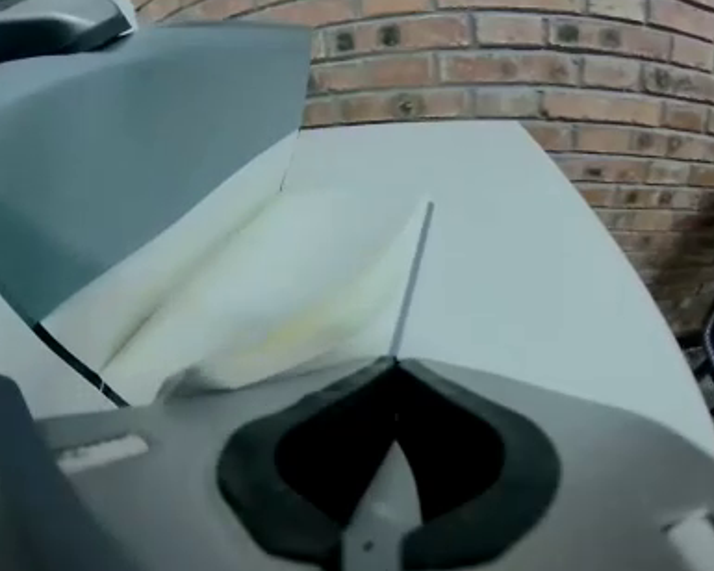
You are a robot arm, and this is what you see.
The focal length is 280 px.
**Tell me the distance from the viewpoint to the surface at [614, 132]. Give it in mm. No need to be exact. Answer in JSON.**
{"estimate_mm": 326}

**Point to a thin grey sheet, then give the depth in mm. Answer in JSON.**
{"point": [414, 273], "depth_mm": 167}

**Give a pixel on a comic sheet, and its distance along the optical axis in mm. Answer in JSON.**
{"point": null, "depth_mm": null}

